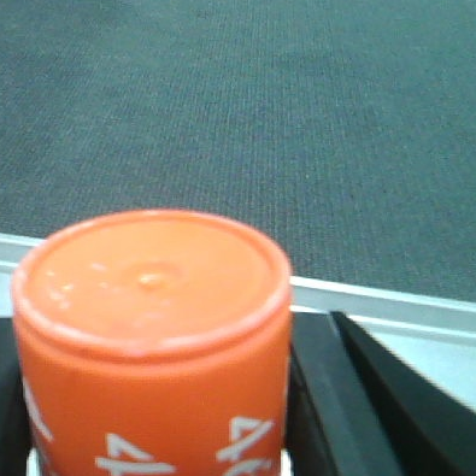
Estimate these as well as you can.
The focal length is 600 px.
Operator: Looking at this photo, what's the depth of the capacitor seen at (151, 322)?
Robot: 7.7 cm
